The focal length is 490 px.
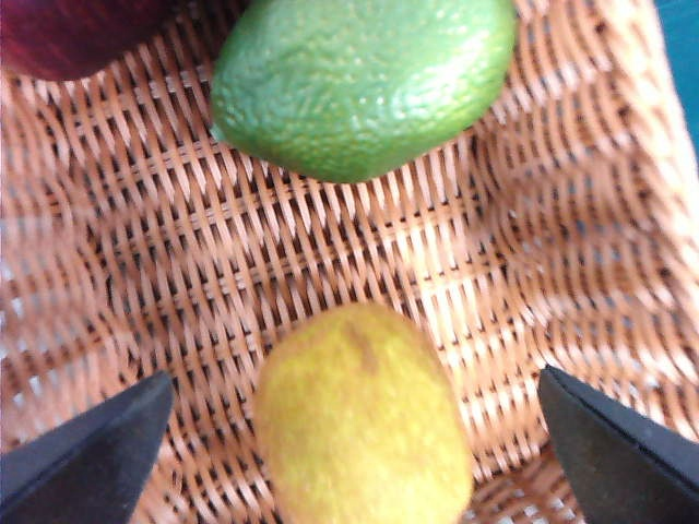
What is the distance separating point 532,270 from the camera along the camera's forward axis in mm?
165

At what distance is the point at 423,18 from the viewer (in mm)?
120

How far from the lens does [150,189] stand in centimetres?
16.8

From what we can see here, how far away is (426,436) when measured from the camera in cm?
13.1

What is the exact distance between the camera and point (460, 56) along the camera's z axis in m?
0.122

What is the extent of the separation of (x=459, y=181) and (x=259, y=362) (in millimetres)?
95

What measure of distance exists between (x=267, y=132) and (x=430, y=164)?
6.5cm

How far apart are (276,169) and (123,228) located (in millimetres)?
55

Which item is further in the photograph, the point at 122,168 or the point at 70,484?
the point at 122,168

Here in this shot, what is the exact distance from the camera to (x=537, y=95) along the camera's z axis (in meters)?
0.141

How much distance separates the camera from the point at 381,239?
173mm

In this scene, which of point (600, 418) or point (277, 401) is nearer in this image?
point (600, 418)

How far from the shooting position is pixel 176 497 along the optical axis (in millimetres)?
171

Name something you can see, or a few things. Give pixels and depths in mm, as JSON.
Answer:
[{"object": "green fruit", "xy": [360, 88], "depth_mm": 123}, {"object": "yellowish fruit", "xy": [360, 419], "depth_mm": 126}]

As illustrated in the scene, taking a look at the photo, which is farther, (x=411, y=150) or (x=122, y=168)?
(x=122, y=168)

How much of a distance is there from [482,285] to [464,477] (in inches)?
2.61

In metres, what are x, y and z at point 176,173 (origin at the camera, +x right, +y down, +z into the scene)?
(-0.062, -0.031, 0.169)

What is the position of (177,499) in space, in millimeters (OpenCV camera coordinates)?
(-62, 82, 171)
